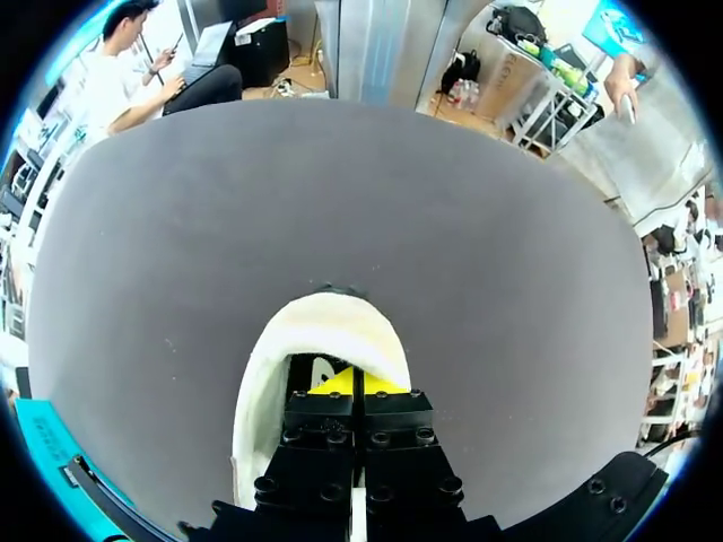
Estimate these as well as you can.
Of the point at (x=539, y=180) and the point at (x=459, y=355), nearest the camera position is the point at (x=459, y=355).
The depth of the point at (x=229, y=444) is 0.149 m.
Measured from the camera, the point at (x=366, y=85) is 0.456 m away.
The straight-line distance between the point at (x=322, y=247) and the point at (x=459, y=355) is 0.151 m.
